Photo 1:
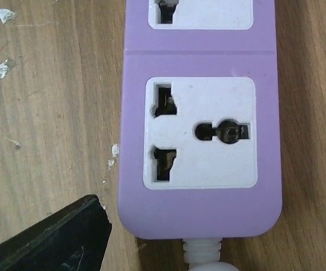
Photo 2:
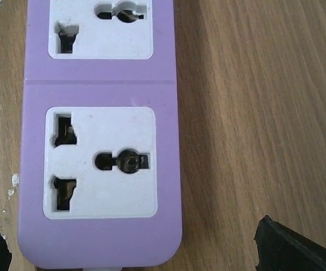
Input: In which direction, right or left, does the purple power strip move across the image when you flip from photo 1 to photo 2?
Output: Left.
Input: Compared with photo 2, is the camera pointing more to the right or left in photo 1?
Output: Left.
